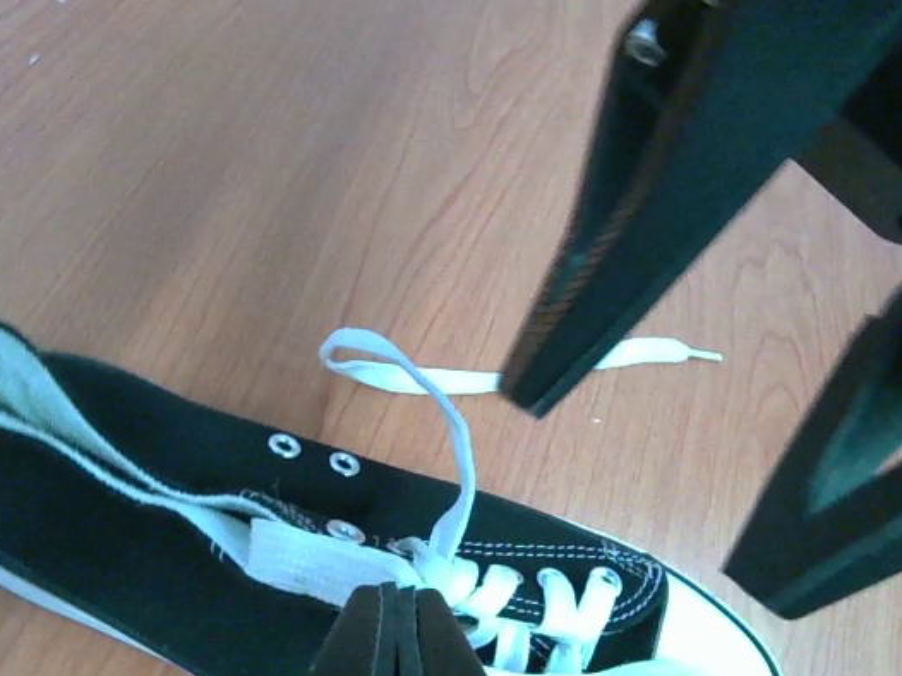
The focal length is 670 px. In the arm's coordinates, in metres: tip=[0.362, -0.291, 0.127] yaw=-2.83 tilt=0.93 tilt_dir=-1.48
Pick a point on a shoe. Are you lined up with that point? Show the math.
Shoe: at (206, 537)
Spot straight below the gripper: (398, 629)
Offset right in the image ≈ -0.027 m
Offset up in the image ≈ 0.026 m
Image right, in the arm's axes = (cos(yaw), sin(yaw)) = (cos(-2.83), sin(-2.83)) = (-0.952, -0.307)
Image up, in the arm's axes = (-sin(yaw), cos(yaw)) = (0.307, -0.952)
Move = offset right × image right + offset up × image up = -0.027 × (-0.952, -0.307) + 0.026 × (0.307, -0.952) = (0.034, -0.016) m
New position = tip + move = (0.362, -0.291) + (0.034, -0.016) = (0.396, -0.307) m
Length of the move = √(0.034² + (-0.016)²) = 0.038 m
Lined up (within 0.02 m)? 0.038 ≥ 0.02, so no
